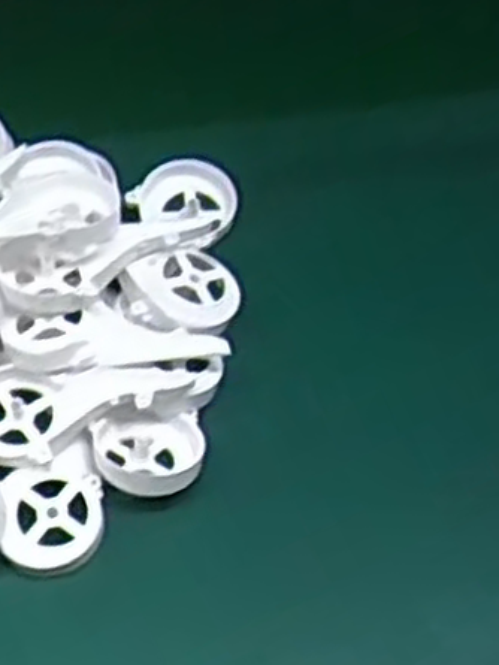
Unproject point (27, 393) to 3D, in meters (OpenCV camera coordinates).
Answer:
(-0.094, 0.026, 0.468)

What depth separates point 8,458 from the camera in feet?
1.44

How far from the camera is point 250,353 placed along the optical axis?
188.8 centimetres

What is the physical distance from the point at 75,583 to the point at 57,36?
1.50 meters

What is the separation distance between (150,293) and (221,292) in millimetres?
34

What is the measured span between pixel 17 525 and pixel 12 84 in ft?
4.84

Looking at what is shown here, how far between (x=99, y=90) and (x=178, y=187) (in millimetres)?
1300

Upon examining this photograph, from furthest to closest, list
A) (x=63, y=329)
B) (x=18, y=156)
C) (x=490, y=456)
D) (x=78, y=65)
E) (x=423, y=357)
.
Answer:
(x=78, y=65), (x=423, y=357), (x=490, y=456), (x=18, y=156), (x=63, y=329)

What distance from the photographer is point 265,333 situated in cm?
187.0

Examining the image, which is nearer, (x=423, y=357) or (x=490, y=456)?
(x=490, y=456)

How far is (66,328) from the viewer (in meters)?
0.46

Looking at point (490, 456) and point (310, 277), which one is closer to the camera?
point (490, 456)

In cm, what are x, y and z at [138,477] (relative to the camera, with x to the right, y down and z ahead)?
(-4.5, 5.8, 44.4)

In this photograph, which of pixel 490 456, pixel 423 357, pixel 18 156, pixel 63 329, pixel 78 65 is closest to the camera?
pixel 63 329

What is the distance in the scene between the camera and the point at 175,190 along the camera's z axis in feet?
1.79

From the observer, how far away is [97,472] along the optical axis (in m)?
0.45

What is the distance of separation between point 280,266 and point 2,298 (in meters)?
1.38

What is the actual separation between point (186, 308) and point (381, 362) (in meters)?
1.18

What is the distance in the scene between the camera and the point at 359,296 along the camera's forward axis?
1.75 metres

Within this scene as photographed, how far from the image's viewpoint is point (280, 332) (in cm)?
189.1

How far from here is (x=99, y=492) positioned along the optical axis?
1.454 feet

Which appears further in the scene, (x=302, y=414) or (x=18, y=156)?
(x=302, y=414)

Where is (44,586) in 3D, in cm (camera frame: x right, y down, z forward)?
(-8.1, 10.0, 43.1)
